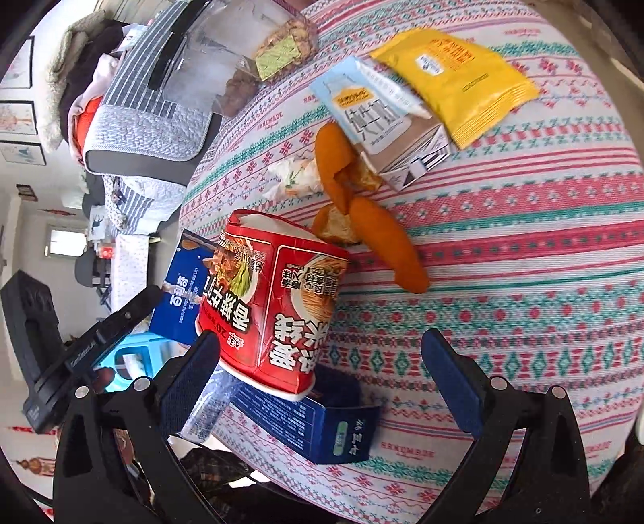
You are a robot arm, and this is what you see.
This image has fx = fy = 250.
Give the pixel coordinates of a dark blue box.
[318, 427]
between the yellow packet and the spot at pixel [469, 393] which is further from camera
The yellow packet
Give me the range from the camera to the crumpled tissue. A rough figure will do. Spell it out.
One hundred eighty-five millimetres
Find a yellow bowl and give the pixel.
Not found
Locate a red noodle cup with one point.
[274, 306]
